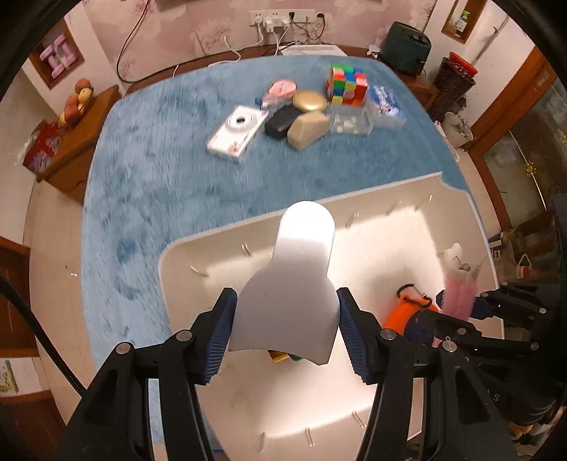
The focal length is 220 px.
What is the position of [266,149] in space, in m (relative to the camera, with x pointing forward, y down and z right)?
(0.275, -0.118, -0.024)

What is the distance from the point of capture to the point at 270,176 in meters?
0.264

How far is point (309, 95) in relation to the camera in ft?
0.944

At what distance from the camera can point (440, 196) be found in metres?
0.213

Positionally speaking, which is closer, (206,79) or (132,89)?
(206,79)

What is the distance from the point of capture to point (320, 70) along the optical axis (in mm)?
333

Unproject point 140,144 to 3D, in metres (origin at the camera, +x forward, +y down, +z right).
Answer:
(0.276, -0.152, -0.235)

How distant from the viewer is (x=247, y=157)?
271 millimetres

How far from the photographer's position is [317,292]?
0.103 metres

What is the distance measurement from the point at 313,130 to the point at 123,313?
1.120ft

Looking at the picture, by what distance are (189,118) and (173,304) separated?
289 mm

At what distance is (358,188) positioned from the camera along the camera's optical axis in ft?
0.865

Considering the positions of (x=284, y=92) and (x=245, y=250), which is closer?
(x=245, y=250)

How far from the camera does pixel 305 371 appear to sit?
20.5 centimetres

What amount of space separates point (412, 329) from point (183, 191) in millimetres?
314

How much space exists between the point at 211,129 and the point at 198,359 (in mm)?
307

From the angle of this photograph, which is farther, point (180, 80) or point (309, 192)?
point (180, 80)

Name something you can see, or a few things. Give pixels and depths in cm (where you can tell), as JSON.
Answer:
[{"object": "wall socket strip", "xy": [279, 15]}, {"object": "plush blue cloth", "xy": [159, 170], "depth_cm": 26.4}]
